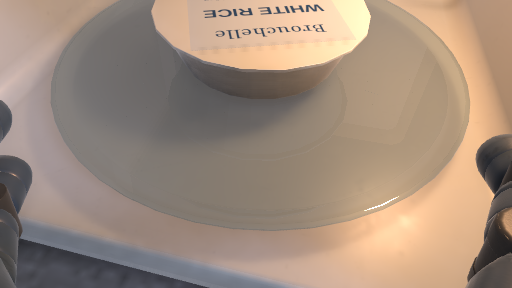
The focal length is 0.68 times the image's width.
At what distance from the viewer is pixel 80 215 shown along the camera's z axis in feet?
0.56

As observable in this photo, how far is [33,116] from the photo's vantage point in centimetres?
21.4

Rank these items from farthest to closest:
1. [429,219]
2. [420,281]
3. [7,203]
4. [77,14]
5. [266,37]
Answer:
[77,14] > [266,37] > [429,219] > [420,281] > [7,203]

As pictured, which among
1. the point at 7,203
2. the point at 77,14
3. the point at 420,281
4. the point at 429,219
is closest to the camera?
the point at 7,203

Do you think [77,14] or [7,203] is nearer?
[7,203]

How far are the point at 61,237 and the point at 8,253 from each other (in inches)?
3.41

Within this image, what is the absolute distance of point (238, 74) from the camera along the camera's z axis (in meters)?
0.19

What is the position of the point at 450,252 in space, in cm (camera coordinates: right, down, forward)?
(9.0, 5.0, 16.3)

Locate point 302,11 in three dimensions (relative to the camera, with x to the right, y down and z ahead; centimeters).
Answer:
(2.9, -8.2, 21.6)

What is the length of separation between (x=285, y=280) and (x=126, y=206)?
8.5cm

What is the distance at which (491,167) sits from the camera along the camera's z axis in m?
0.11

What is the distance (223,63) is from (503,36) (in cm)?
18.6

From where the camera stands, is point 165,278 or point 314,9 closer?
point 165,278

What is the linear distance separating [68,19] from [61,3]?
13mm

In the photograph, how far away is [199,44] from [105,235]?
0.352ft

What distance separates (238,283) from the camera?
0.518 feet

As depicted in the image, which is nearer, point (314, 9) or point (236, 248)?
point (236, 248)

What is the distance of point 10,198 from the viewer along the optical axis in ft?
0.35

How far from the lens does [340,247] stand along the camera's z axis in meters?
0.16

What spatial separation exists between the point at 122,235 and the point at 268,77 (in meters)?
0.11

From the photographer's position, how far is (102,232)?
16.5cm

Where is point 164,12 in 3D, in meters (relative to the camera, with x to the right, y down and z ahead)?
(-0.055, -0.079, 0.212)

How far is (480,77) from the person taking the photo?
243 millimetres
